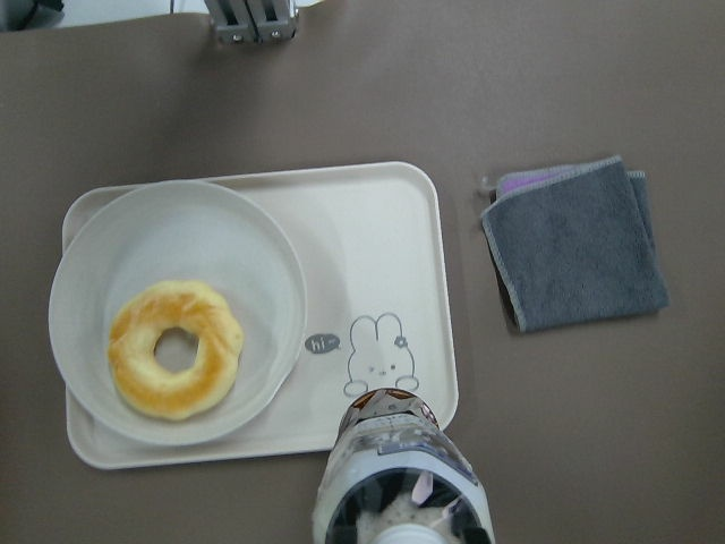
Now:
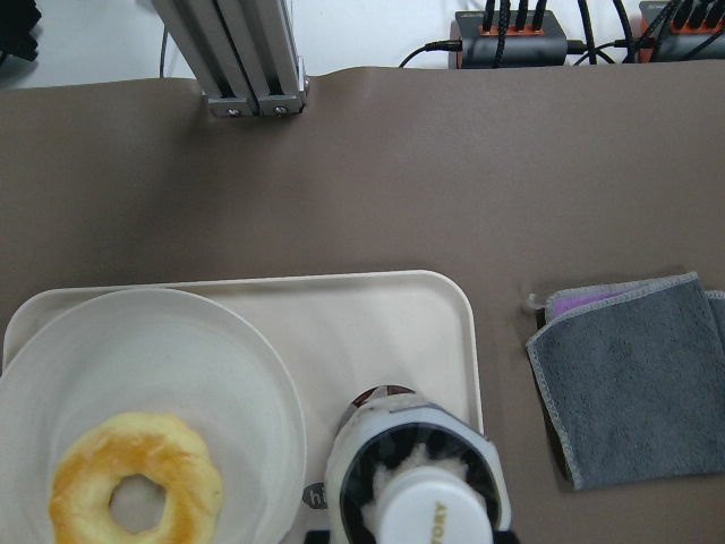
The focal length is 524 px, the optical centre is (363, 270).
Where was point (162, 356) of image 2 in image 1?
[189, 239]
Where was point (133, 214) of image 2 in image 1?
[157, 127]
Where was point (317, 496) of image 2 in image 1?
[317, 344]
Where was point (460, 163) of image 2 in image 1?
[426, 75]
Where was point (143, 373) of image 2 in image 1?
[174, 253]
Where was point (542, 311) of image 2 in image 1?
[493, 192]
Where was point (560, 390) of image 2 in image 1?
[509, 254]
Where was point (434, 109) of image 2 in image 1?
[403, 30]
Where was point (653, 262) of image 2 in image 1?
[586, 151]
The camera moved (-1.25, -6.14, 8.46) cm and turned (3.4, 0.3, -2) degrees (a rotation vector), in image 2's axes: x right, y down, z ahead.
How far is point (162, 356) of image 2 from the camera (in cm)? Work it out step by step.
In image 1: (189, 239)
Lens distortion: small
Without the rotation = (189, 239) rotated by (-3.4, -0.3, 2) degrees = (187, 264)
Parallax in y = 264 − 356 = -92 px
Pixels from centre = 264 − 270 = -6 px
Depth = (focal length × move down − pixels from centre × move ahead) / parallax = (524 × (-6.14) − (-6) × 8.46) / (-92) = (-3217.36 − (-50.76)) / (-92) = -3166.6 / (-92) = 34.4 cm
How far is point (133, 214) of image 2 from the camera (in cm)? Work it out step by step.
In image 1: (157, 127)
Lens distortion: small
Without the rotation = (157, 127) rotated by (-3.4, -0.3, 2) degrees = (161, 153)
Parallax in y = 153 − 214 = -61 px
Pixels from centre = 153 − 270 = -117 px
Depth = (focal length × move down − pixels from centre × move ahead) / parallax = (524 × (-6.14) − (-117) × 8.46) / (-61) = (-3217.36 − (-989.82)) / (-61) = -2227.54 / (-61) = 36.5 cm
